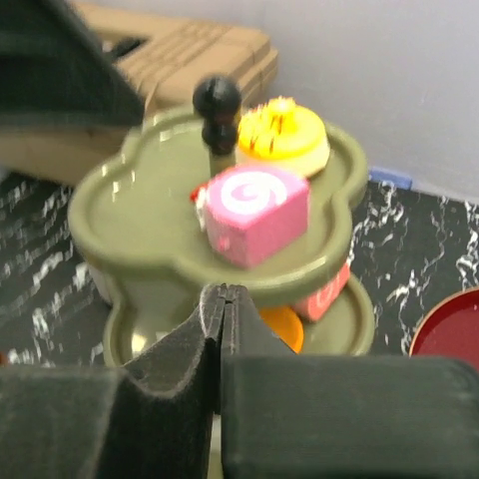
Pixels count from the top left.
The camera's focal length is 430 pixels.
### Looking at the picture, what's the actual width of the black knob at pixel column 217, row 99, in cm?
2.3

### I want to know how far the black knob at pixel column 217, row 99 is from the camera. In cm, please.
24.4

